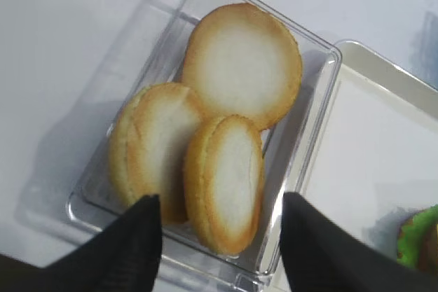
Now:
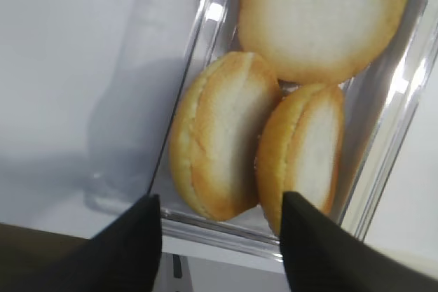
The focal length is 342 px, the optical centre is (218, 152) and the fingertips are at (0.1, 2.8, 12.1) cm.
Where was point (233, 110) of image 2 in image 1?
[169, 120]
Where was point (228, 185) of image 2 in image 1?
[158, 183]
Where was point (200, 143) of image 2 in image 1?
[138, 129]
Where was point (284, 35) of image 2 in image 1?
[215, 88]
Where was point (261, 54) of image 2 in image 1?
[196, 92]
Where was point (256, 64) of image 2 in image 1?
[191, 96]
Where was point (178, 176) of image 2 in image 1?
[114, 154]
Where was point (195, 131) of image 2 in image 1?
[135, 117]
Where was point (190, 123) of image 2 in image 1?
[132, 110]
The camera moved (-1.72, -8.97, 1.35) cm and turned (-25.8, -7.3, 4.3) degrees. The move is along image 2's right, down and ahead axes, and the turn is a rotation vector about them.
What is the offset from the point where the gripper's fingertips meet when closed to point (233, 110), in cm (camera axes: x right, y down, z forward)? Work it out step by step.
Same point in image 1: (169, 120)
Lens distortion: small
Without the rotation = (169, 120) rotated by (25.8, 7.3, -4.3) degrees = (200, -50)
Parallax in y = -50 - 110 = -160 px
Pixels from centre = -50 - 152 = -202 px
Depth = (focal length * move down - pixels from centre * move ahead) / parallax = (342 * (-8.97) - (-202) * 1.35) / (-160) = (-3067.74 - (-272.7)) / (-160) = -2795.04 / (-160) = 17.5 cm
Right of the camera = (x - centre x) * depth / focal length = (233 - 218) * 17.5 / 342 = 0.8 cm
Down from the camera = (y - centre y) * depth / focal length = (110 - 152) * 17.5 / 342 = -2.1 cm
From the fingertips = (right, down, depth) - fingertips = (0.8, -2.1, 17.5) - (0.1, 2.8, 12.1) = (0.7, -4.9, 5.4) cm
Would the fingertips close on that exact spot? no
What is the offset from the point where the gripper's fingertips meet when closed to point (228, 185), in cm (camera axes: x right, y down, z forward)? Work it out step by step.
Same point in image 1: (158, 183)
Lens distortion: small
Without the rotation = (158, 183) rotated by (25.8, 7.3, -4.3) degrees = (197, 27)
Parallax in y = 27 - 185 = -158 px
Pixels from centre = 27 - 152 = -125 px
Depth = (focal length * move down - pixels from centre * move ahead) / parallax = (342 * (-8.97) - (-125) * 1.35) / (-158) = (-3067.74 - (-168.75)) / (-158) = -2898.99 / (-158) = 18.3 cm
Right of the camera = (x - centre x) * depth / focal length = (228 - 218) * 18.3 / 342 = 0.5 cm
Down from the camera = (y - centre y) * depth / focal length = (185 - 152) * 18.3 / 342 = 1.8 cm
From the fingertips = (right, down, depth) - fingertips = (0.5, 1.8, 18.3) - (0.1, 2.8, 12.1) = (0.4, -1.0, 6.2) cm
Would the fingertips close on that exact spot? no
